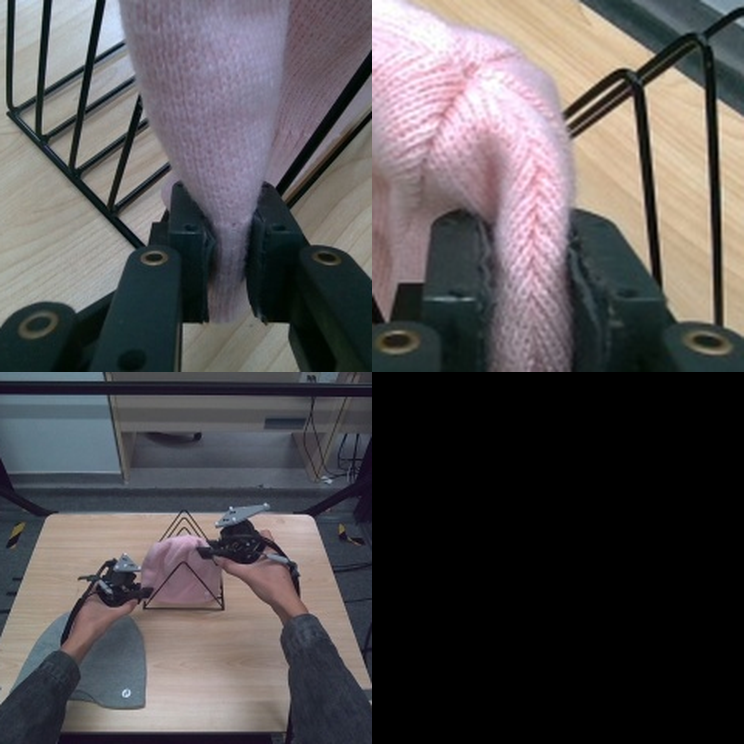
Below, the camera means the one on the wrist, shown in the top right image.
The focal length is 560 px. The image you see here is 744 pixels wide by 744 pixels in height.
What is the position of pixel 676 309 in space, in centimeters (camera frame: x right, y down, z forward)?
(6.6, 7.0, 32.4)

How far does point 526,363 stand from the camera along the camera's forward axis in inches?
3.24

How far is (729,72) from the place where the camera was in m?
1.460

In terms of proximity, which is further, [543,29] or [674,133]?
[543,29]

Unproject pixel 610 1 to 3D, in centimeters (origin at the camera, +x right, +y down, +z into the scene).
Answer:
(14.2, -52.9, 166.7)

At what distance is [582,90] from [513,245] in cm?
36.0

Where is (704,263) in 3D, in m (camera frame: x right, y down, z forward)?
(0.086, 0.047, 0.348)

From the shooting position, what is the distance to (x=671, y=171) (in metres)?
0.394

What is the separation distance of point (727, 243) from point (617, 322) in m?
0.304

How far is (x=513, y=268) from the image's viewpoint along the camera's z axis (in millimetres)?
85

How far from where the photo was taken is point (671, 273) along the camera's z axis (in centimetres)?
34.0

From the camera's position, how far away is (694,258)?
13.78 inches

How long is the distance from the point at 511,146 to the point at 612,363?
0.041m

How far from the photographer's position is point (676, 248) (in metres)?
0.353

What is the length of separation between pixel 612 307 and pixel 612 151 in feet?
1.078

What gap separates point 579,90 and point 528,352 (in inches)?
14.47

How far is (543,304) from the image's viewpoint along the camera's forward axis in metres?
0.084

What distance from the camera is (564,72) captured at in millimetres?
448

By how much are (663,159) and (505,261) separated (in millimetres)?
325
